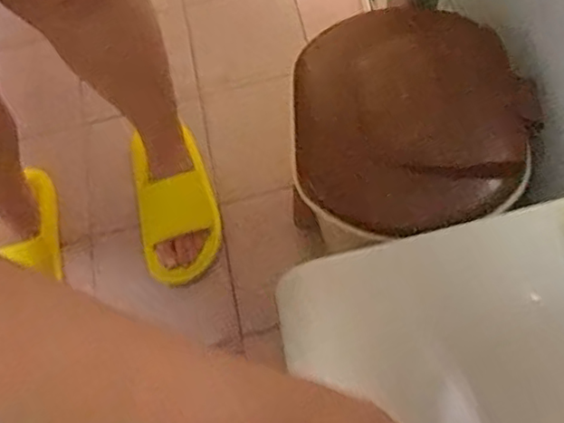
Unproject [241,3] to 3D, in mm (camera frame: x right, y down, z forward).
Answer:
(-79, -405, 1135)

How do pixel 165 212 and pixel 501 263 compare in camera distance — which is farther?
pixel 165 212

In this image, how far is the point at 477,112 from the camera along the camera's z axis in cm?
62.7

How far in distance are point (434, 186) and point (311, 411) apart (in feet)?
1.044

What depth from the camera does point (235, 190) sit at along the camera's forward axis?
991 mm

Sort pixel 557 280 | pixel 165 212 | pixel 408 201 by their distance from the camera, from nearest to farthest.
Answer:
1. pixel 557 280
2. pixel 408 201
3. pixel 165 212

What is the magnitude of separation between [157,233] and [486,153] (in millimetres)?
500

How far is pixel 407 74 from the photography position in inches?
26.07

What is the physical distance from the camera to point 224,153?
40.09 inches

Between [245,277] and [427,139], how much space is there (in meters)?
0.410

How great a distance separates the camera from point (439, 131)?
636 mm

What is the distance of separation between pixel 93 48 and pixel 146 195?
364mm

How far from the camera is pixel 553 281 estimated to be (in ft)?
1.701

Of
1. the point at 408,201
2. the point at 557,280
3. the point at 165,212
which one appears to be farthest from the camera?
the point at 165,212

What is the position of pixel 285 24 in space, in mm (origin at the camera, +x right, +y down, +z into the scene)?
(7, -355, 1104)

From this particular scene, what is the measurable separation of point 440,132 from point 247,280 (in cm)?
41.9

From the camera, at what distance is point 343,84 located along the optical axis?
26.41 inches

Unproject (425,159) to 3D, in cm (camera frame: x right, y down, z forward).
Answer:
(15.2, -5.6, 62.8)

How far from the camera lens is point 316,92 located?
670mm

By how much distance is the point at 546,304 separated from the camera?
513 mm

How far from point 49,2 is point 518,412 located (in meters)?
0.532

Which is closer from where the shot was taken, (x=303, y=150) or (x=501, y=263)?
(x=501, y=263)
